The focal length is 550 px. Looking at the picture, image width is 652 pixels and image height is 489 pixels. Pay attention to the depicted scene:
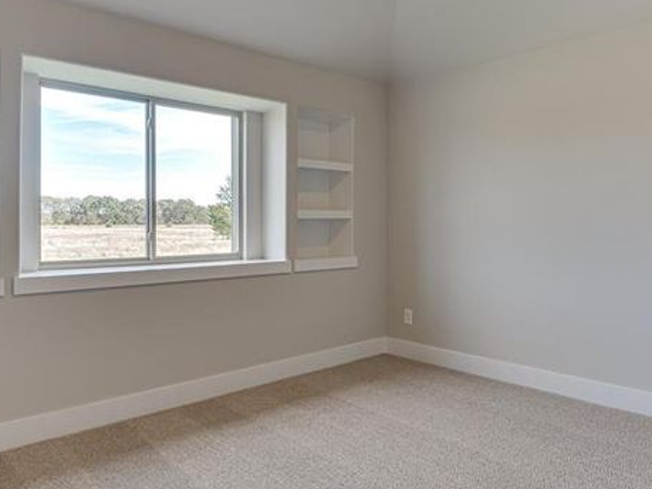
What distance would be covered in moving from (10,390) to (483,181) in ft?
10.7

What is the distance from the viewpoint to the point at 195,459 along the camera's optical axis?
2694 mm

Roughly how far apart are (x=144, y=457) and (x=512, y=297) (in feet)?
8.54

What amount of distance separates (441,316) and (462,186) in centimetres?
103

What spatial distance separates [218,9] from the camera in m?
3.24

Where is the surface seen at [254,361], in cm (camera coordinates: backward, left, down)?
(-387, 49, 80)

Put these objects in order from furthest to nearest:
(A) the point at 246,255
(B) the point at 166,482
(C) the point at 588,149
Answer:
(A) the point at 246,255 > (C) the point at 588,149 > (B) the point at 166,482

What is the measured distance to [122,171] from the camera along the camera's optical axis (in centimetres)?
359

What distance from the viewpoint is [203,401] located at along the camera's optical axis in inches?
139

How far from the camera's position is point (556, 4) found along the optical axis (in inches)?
130

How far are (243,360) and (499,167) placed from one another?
2270 millimetres

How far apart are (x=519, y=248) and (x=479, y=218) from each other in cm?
38

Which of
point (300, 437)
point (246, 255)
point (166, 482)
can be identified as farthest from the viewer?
point (246, 255)

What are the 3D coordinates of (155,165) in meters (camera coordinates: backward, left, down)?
(-3.73, 1.16, -0.54)

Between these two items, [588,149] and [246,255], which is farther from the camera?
[246,255]

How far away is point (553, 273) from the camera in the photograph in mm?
3726

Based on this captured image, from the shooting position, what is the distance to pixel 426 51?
4077mm

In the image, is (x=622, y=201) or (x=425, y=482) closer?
(x=425, y=482)

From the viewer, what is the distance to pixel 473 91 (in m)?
4.10

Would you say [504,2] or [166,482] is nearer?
[166,482]

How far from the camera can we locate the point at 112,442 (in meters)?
2.89

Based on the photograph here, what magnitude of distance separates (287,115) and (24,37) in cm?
177

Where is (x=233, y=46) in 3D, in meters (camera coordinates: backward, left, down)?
(-3.64, 0.62, -1.33)
